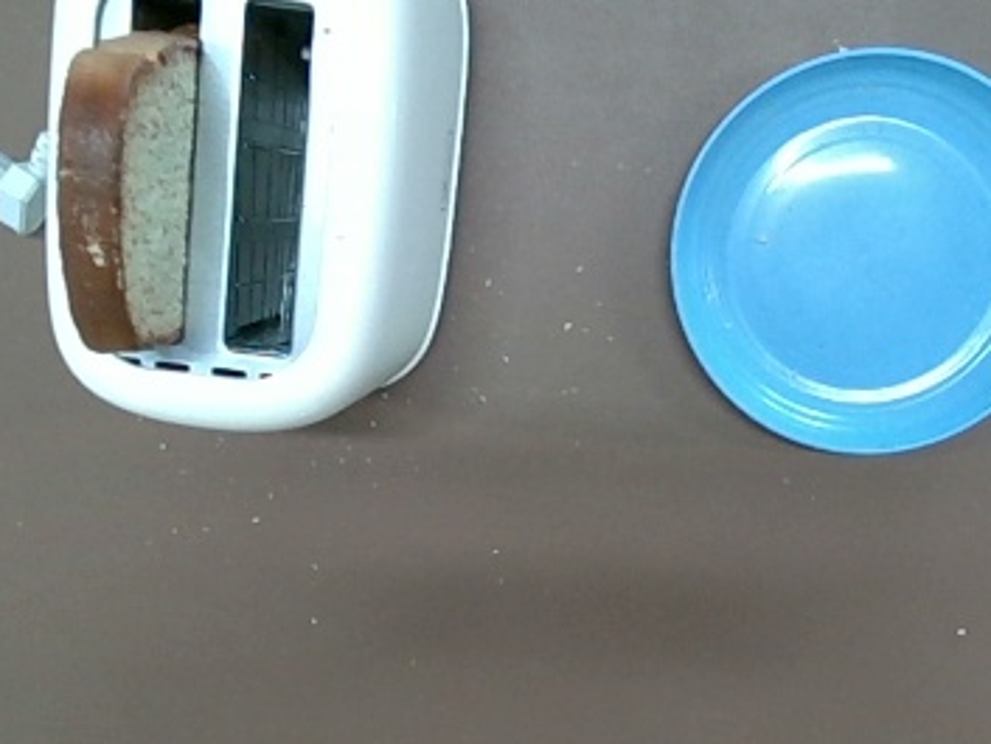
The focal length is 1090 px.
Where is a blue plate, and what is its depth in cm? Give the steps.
Position in the image: (877, 240)
Endpoints: (874, 49), (874, 453)
Apparent span = 453 − 49 = 404 px
Actual span ≈ 19.8 cm
Distance = focal length × actual span / apparent span = 1090 × 19.8 / 404 = 53.4 cm
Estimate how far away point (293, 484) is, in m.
0.587
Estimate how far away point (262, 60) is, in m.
0.411
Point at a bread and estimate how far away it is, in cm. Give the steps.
Position in the image: (130, 85)
Endpoints: (115, 350), (132, 33)
Apparent span = √((132 − 115)² + (350 − 33)²) = 317 px
Actual span ≈ 10.3 cm
Distance = focal length × actual span / apparent span = 1090 × 10.3 / 317 = 35.4 cm
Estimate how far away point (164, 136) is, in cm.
36.8
